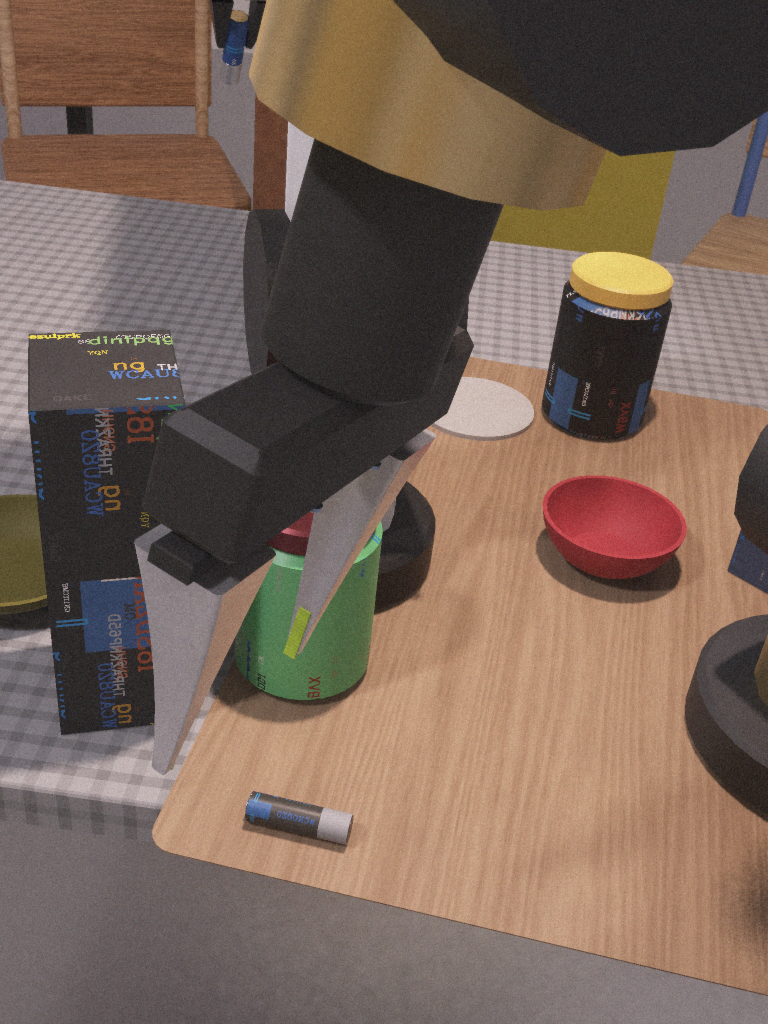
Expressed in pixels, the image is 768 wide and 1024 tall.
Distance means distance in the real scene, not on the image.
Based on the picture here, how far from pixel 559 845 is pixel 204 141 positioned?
213.3 centimetres

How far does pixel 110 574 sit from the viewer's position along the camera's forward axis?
537 mm

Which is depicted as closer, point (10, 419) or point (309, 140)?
point (309, 140)

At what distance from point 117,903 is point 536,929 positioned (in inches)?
40.55

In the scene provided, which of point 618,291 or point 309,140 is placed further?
point 618,291

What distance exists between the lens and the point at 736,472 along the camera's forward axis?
859 mm

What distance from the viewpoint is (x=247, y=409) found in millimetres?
266

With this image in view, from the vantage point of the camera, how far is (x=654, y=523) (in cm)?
76.0

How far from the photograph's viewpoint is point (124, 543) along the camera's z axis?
1.734 feet

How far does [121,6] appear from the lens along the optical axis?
225.3 cm

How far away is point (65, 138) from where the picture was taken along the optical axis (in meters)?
2.353

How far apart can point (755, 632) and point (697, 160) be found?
387.7 centimetres

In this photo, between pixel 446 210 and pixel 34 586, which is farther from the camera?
pixel 34 586

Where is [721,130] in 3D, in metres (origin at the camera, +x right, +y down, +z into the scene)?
(0.067, -0.076, 0.228)

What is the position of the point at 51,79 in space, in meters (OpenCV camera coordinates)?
(-0.663, -0.862, 2.290)

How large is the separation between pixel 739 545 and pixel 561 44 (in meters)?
0.586

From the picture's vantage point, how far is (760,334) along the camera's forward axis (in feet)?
3.503

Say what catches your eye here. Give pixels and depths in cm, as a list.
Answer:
- bowl (612,525): 77.3 cm
- box (98,512): 51.5 cm
